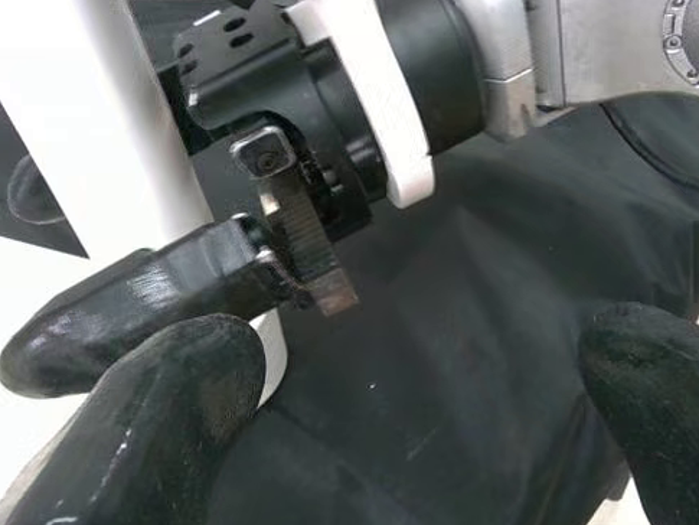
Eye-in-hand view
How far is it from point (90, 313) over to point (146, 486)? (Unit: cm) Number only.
6.8
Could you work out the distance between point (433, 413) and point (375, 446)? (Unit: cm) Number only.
2.7
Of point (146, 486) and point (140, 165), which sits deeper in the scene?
point (140, 165)
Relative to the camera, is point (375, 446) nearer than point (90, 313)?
Nope
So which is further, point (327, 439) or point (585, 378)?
point (327, 439)
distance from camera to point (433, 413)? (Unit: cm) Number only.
23.1
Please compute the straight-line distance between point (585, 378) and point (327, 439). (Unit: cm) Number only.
14.8
